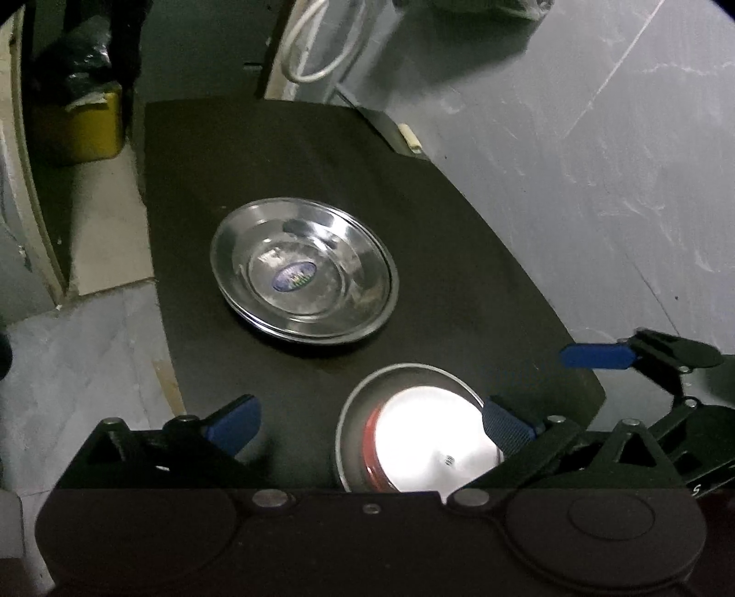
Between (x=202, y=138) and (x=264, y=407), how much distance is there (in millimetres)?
382

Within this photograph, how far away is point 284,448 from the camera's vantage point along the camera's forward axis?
0.22 m

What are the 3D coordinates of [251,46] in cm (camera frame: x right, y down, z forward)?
(-40.8, -92.7, 86.2)

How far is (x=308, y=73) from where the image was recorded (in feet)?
2.40

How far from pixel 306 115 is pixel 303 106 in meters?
0.04

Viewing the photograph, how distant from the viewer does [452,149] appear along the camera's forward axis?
1.838 feet

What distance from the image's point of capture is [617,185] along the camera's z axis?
1.145 feet

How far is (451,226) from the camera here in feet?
1.59

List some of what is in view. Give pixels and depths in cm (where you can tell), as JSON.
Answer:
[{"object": "yellow bin", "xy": [83, 124]}, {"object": "steel bowl", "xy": [427, 441], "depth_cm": 19.9}, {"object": "grey wall", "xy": [597, 161], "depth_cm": 36.1}, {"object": "black table", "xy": [460, 257], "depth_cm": 44.5}]

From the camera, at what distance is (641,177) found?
31.6 cm

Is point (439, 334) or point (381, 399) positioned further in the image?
point (439, 334)

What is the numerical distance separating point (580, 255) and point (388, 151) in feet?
1.19

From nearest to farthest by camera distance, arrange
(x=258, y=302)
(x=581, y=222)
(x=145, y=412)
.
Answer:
(x=258, y=302), (x=581, y=222), (x=145, y=412)

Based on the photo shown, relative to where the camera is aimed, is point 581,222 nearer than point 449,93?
Yes

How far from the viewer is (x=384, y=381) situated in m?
0.23

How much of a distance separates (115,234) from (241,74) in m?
0.79

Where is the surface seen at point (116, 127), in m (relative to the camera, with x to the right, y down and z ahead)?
(-1.237, -0.912, 1.136)

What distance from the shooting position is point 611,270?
38.9 centimetres
